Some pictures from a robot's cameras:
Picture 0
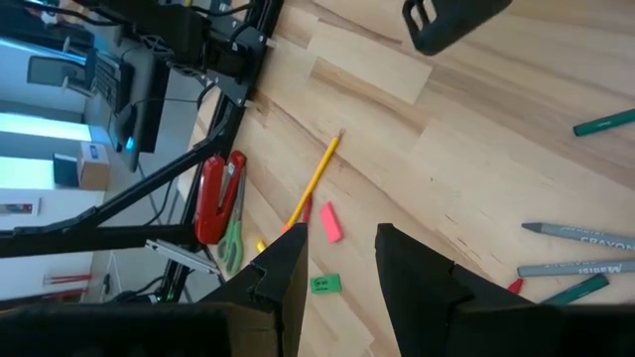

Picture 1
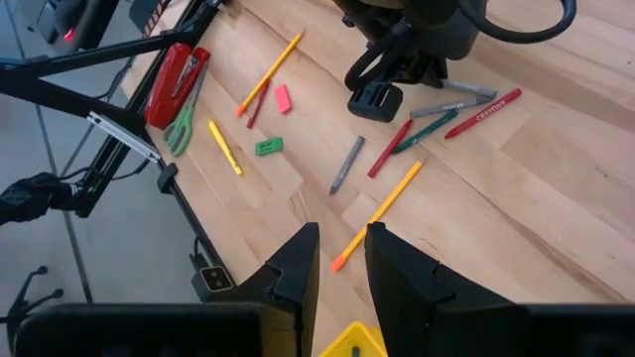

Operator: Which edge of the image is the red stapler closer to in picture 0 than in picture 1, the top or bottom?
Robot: bottom
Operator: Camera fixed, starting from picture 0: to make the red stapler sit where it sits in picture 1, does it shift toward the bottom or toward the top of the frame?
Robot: toward the top
